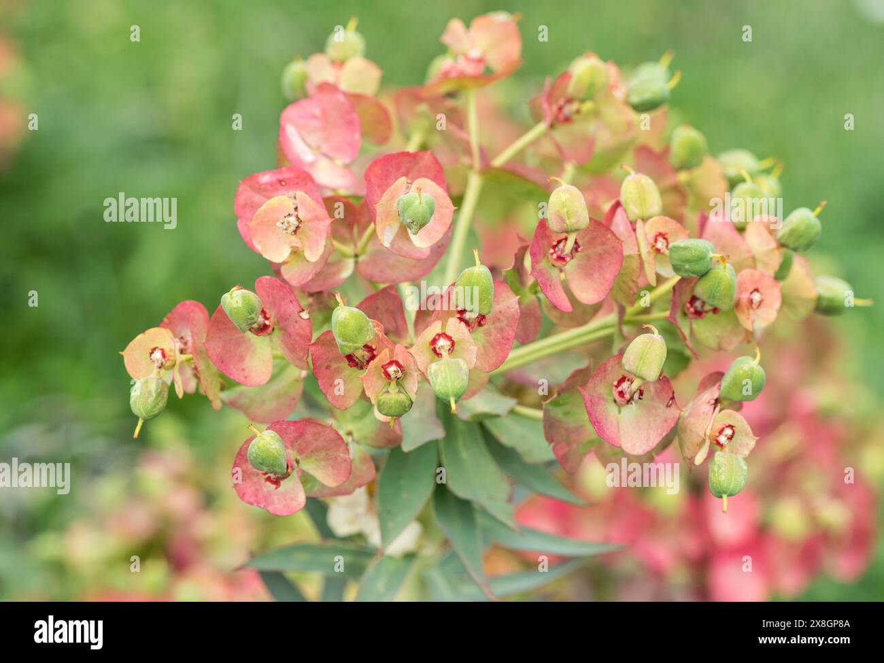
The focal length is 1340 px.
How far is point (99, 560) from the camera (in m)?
0.30
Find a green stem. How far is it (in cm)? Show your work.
Location: (583, 333)
Edges: (491, 372), (677, 280)
Size in pixels = √((677 - 491)² + (372 - 280)²) = 208 px
Real size ≈ 3.1 cm
Distance from the camera = focal length · real size / size in pixels = 1340 · 3.1 / 208 = 20.0 cm
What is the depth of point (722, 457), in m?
0.18
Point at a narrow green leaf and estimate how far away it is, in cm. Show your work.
Location: (501, 585)
Edges: (427, 583), (584, 562)
Size in pixels = √((584 - 427)² + (583 - 562)²) = 158 px
Real size ≈ 2.6 cm
Distance from the camera = focal length · real size / size in pixels = 1340 · 2.6 / 158 = 22.1 cm
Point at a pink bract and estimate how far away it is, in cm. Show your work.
Location: (310, 460)
Edges: (239, 495), (343, 440)
Size in pixels = √((343 - 239)² + (495 - 440)²) = 118 px
Real size ≈ 1.6 cm
Distance from the camera = focal length · real size / size in pixels = 1340 · 1.6 / 118 = 18.2 cm
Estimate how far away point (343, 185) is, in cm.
20.2
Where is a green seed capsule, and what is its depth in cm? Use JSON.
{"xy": [476, 288], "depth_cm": 17.7}
